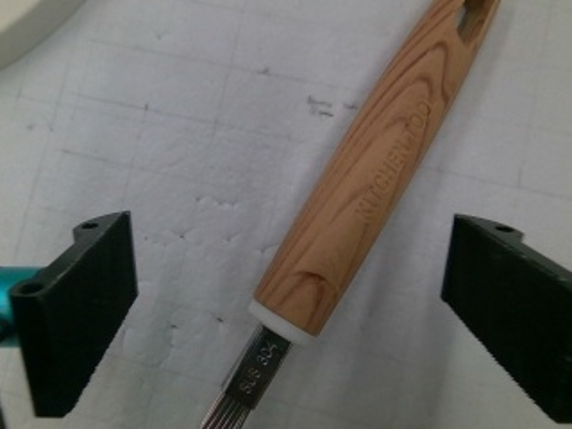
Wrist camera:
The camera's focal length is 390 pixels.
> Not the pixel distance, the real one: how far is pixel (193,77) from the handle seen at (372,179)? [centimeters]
6.7cm.
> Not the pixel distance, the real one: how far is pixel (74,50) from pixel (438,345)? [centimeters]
15.0cm.
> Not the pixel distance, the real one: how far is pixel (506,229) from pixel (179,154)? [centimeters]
9.2cm.
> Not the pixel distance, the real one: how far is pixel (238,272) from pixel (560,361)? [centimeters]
7.9cm.
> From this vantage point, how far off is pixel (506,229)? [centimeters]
9.1cm.
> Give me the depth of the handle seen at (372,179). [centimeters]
10.2cm.
